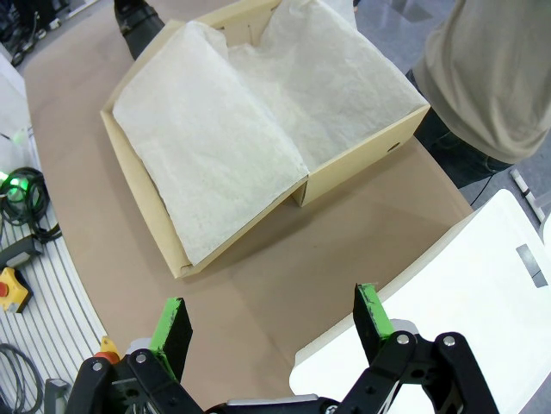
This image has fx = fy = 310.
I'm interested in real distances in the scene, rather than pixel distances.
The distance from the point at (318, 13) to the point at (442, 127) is 385 mm.
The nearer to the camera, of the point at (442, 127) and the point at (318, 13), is the point at (318, 13).
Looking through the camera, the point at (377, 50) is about 402 mm away.
